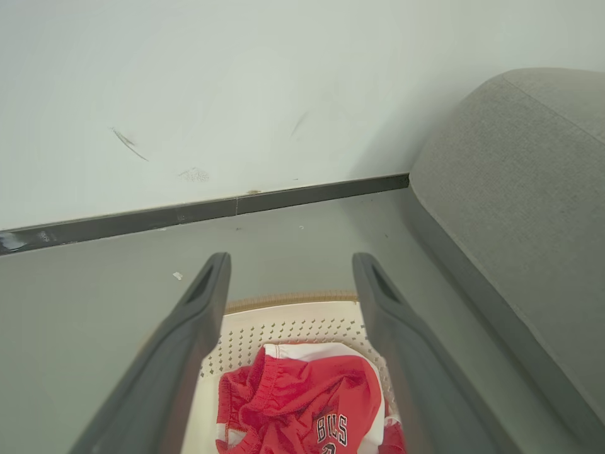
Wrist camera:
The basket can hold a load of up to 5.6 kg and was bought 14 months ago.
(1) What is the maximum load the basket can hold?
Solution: The basket can hold up to 5.6 kg.
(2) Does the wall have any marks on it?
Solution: Yes, there are some scuffs and marks on the wall.
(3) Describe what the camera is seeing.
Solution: Two dark gripper fingers reach over a light-coloured basket with small holes, which holds red and white fabric with dark lettering. The basket is on a grey floor near a pale wall with a dark baseboard. A grey upholstered piece of furniture stands on the right.
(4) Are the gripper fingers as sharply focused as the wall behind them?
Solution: No, the gripper fingers look blurrier than the wall.
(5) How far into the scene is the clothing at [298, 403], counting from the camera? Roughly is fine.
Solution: Estimated at 33 centimetres.
